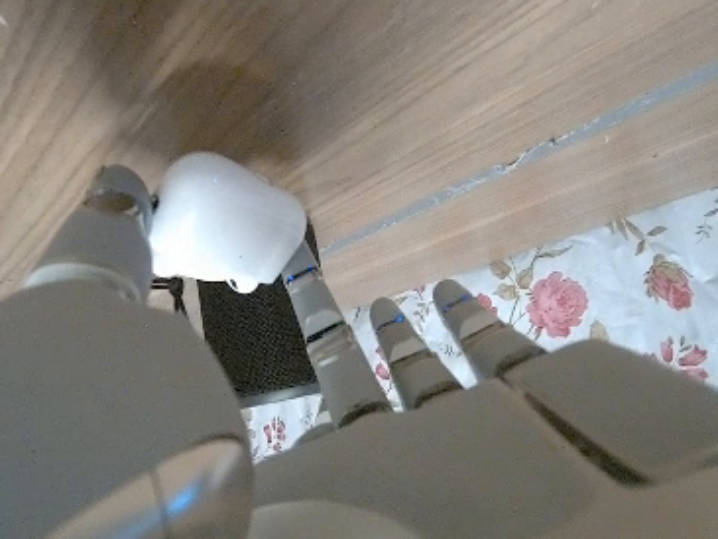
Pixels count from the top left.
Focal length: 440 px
Input: How much distance separates the camera from pixel (414,197) (metres)? Leave out the unit.
Output: 0.291
Input: How much is the distance from pixel (414,197) to pixel (534,233) (metres)? Leave out the unit.
Output: 0.208
Input: Please compare pixel (488,296) and pixel (240,101) and say which is nearer to the camera.
Output: pixel (240,101)
Input: In this image, which is closer: pixel (534,233) or pixel (534,305)?
Output: pixel (534,233)
